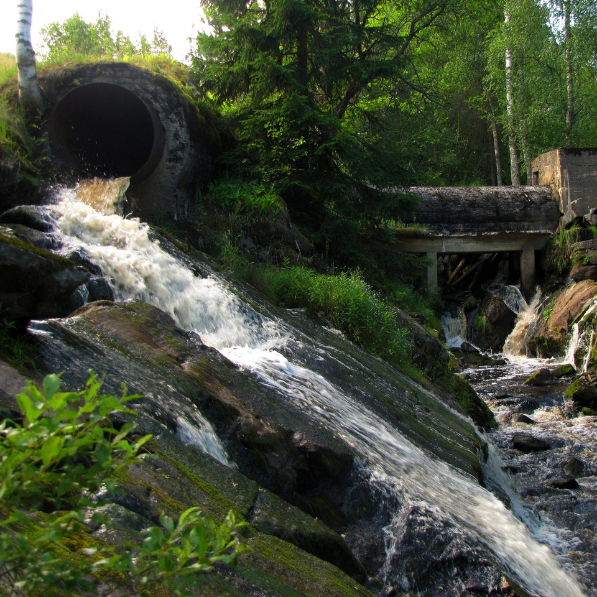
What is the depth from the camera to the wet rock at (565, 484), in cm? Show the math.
Opposite edges: (547, 483), (578, 483)
Physical size parallel to the image plane ≈ 37.4 cm
Size in the image = 578 - 547 = 31 px
Focal length ≈ 670 px
Distance = focal length * physical size / size in the image = 670 * 37.4 / 31 = 808.3 cm
